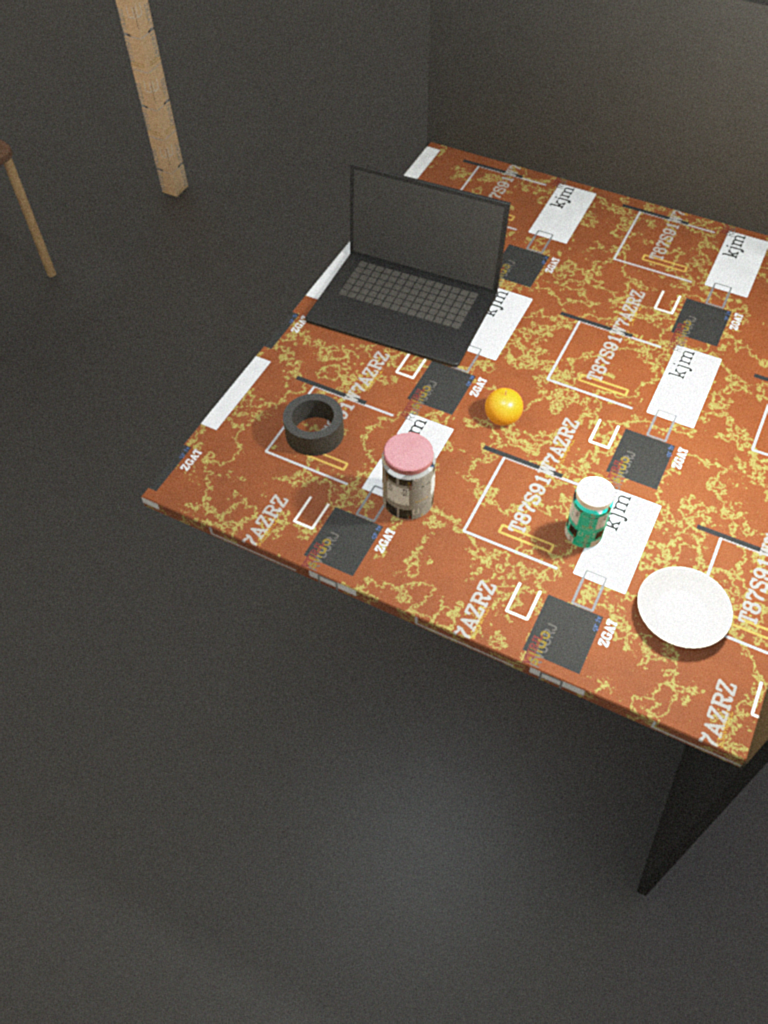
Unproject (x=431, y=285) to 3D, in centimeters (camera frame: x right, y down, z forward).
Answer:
(9.8, -46.6, 188.8)

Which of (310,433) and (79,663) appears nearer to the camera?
(310,433)

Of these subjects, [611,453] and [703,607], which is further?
[611,453]

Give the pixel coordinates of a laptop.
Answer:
(415, 266)

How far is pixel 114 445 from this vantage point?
2624 mm

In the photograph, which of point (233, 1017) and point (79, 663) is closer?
point (233, 1017)

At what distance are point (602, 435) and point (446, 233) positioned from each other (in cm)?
51.9

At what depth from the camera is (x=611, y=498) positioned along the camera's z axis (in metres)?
1.433

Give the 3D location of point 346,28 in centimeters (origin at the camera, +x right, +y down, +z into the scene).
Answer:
(-16.2, -209.0, 396.6)

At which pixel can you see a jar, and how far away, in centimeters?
[589, 512], 144.1 centimeters

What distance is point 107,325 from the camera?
291.2 centimetres

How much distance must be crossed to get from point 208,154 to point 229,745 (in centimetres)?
232.5

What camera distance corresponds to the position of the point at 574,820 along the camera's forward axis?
1990mm

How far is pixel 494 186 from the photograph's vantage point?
6.890 feet

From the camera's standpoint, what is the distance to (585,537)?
1494 mm

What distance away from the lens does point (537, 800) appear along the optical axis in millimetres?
2017

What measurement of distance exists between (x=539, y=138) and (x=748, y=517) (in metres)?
1.026

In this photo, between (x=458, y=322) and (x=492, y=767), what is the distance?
98.4 centimetres

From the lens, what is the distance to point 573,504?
4.804 feet
